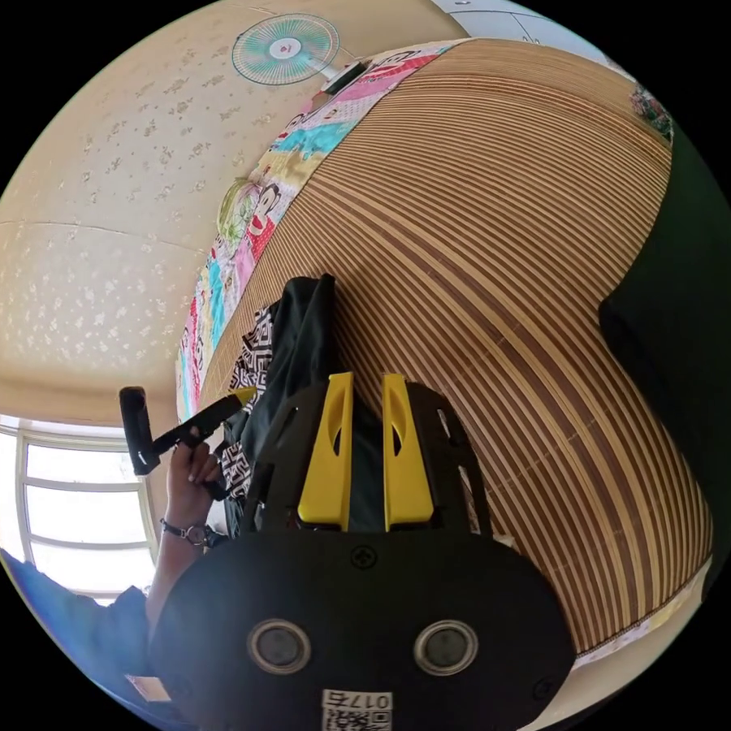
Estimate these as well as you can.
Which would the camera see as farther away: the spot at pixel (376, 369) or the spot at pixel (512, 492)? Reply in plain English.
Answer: The more distant is the spot at pixel (376, 369).
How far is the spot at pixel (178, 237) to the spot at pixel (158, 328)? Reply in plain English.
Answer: About 68.0cm.
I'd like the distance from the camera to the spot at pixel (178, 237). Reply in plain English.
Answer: 90.5cm.
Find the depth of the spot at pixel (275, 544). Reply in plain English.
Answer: Depth: 4.3cm.
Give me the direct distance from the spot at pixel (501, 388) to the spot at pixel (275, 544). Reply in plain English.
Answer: Straight line: 17.7cm.
